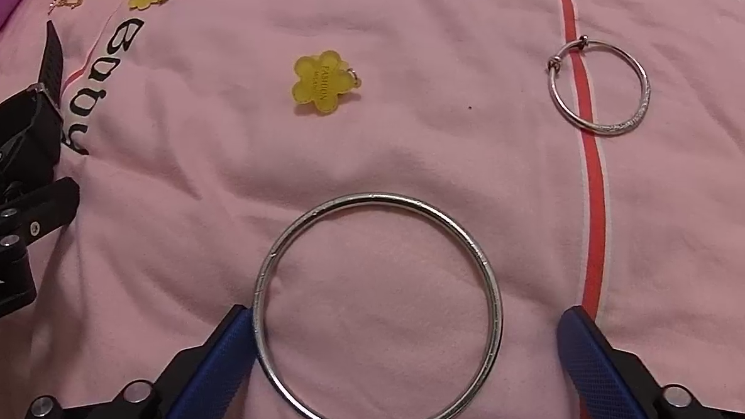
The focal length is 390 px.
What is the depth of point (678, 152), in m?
0.12
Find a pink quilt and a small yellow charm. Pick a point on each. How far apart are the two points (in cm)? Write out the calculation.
Pink quilt: at (735, 243), depth ≈ 10.9 cm
Small yellow charm: at (326, 76), depth ≈ 12.0 cm
Offset across the image ≈ 16.4 cm
Depth offset = 12.0 − 10.9 = 1.1 cm
Total distance = √(offset across the image² + depth offset²) = √(16.4² + 1.1²) = 16.4 cm
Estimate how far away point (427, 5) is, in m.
0.14
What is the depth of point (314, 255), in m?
0.11
